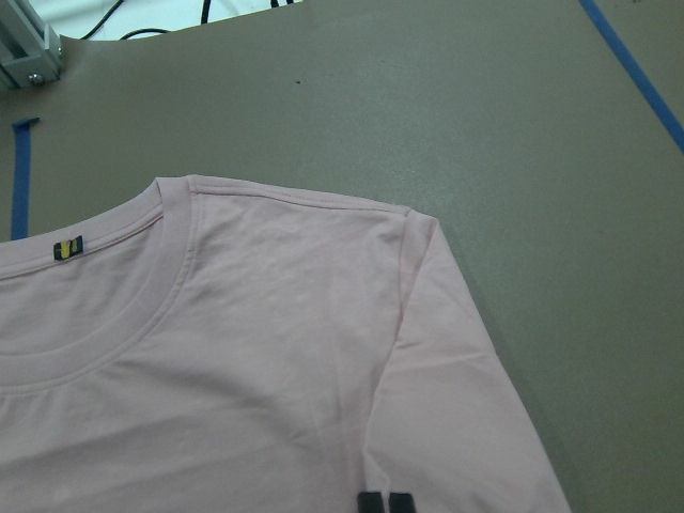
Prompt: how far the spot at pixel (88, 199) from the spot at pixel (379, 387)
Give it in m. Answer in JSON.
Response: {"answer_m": 0.211}

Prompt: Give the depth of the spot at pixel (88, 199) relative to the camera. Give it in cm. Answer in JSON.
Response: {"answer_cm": 30.5}

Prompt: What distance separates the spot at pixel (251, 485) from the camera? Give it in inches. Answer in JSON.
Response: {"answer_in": 9.0}

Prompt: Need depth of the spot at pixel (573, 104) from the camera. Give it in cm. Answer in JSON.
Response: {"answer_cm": 31.6}

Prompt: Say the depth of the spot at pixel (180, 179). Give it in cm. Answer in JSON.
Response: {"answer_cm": 30.6}

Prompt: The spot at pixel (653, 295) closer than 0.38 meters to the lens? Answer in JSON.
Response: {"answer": true}

